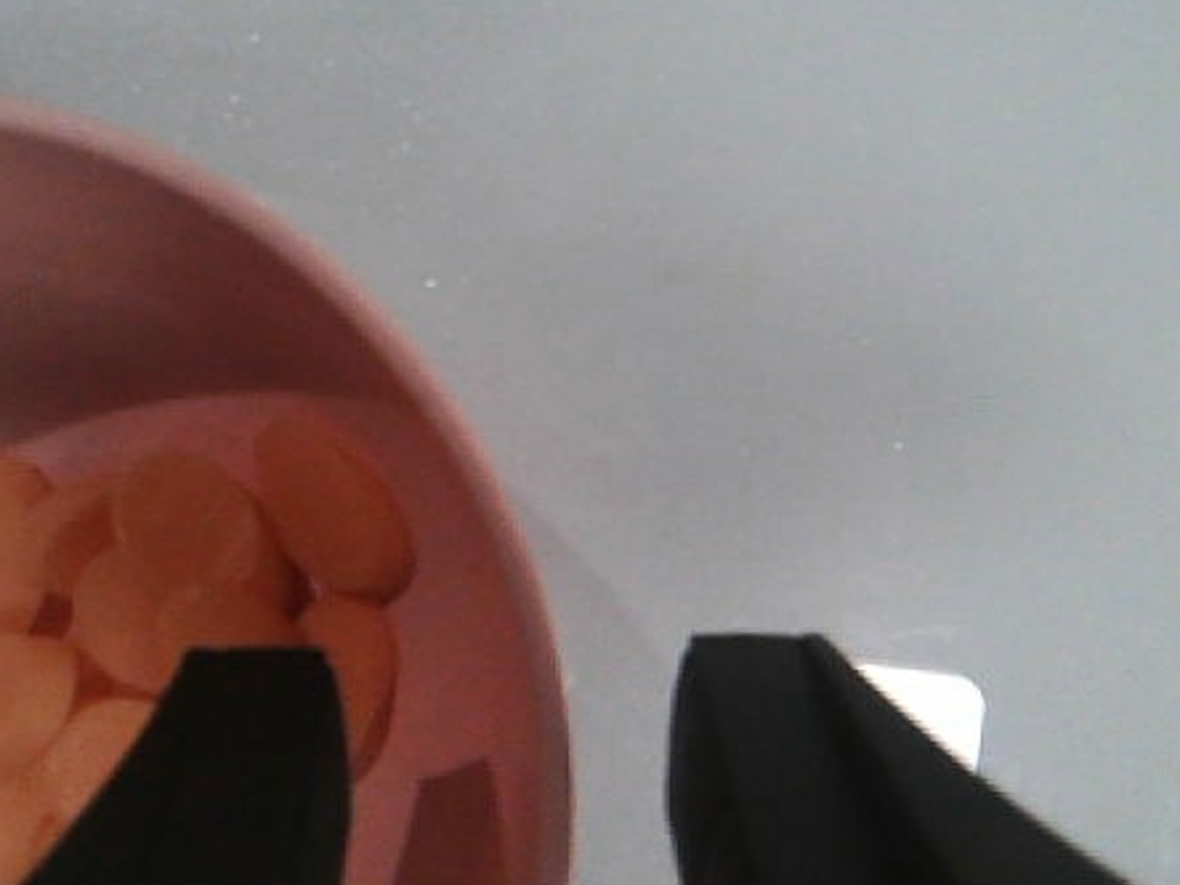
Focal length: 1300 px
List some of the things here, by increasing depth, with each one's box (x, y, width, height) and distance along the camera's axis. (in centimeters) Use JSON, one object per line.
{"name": "orange carrot slice", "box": [40, 696, 114, 131], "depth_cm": 17.4}
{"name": "orange carrot slice", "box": [151, 582, 152, 109], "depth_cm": 17.5}
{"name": "orange carrot slice", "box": [112, 452, 178, 154], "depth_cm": 17.6}
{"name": "orange carrot slice", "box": [69, 547, 90, 147], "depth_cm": 17.6}
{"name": "orange carrot slice", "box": [252, 417, 163, 184], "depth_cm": 17.7}
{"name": "orange carrot slice", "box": [300, 595, 99, 184], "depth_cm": 17.7}

